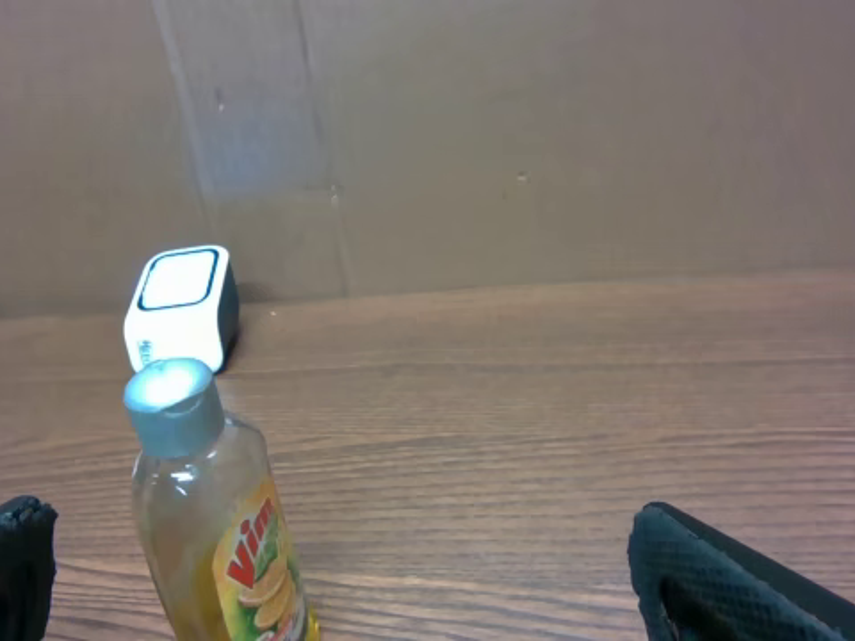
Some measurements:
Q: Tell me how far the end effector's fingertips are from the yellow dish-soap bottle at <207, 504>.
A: 13.3 centimeters
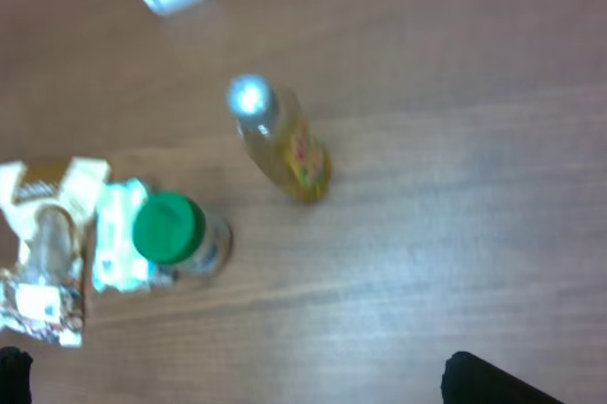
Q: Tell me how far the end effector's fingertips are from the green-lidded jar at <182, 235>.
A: 27.3 centimeters
